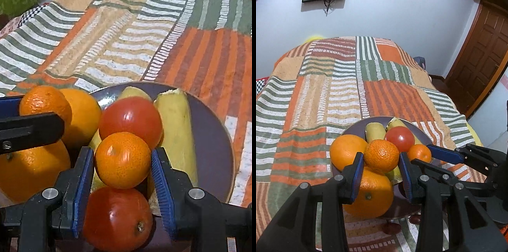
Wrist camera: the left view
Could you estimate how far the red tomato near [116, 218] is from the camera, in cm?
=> 12cm.
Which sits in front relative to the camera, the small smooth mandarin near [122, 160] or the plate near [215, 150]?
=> The small smooth mandarin.
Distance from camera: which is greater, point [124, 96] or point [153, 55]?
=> Point [153, 55].
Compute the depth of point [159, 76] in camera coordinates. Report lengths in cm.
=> 25cm.
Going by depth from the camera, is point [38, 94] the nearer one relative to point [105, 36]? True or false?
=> True.
